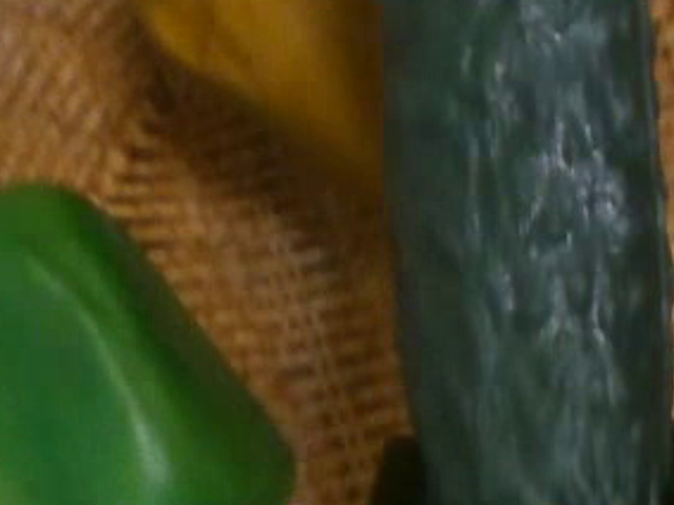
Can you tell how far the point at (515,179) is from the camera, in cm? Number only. 14.9
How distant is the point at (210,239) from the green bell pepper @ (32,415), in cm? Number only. 6.7
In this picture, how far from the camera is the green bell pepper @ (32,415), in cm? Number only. 23.8
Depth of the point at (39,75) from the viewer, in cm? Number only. 28.1
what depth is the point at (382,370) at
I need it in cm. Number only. 28.3
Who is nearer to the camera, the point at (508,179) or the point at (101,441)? point at (508,179)
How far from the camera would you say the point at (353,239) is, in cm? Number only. 28.8
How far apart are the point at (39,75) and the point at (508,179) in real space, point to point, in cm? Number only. 15.4
